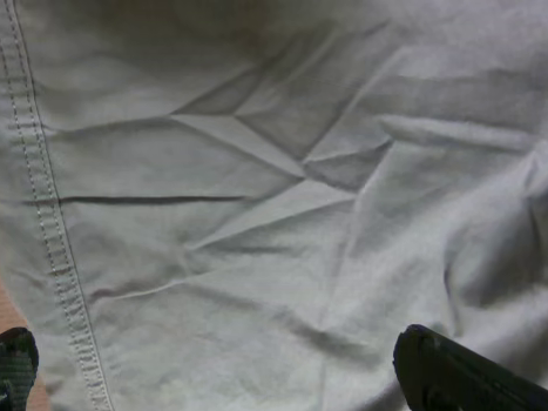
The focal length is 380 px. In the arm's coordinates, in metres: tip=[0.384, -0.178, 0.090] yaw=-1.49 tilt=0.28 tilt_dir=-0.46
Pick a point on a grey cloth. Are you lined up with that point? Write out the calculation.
Grey cloth: at (283, 172)
Going straight down, the gripper lands at: (188, 237)
Offset right in the picture: about 0.048 m
Offset up in the picture: about 0.032 m
Picture right, in the arm's axes = (cos(yaw), sin(yaw)) = (cos(-1.49), sin(-1.49)) = (0.081, -0.997)
Picture up, in the arm's axes = (-sin(yaw), cos(yaw)) = (0.997, 0.081)
Move = offset right * picture right + offset up * picture up = 0.048 * (0.081, -0.997) + 0.032 * (0.997, 0.081) = (0.036, -0.045) m
Target = tip + move = (0.384, -0.178) + (0.036, -0.045) = (0.420, -0.223) m
Length of the move = sqrt(0.036^2 + (-0.045)^2) = 0.058 m
Lined up (within 0.02 m)? 0.058 >= 0.02, so no
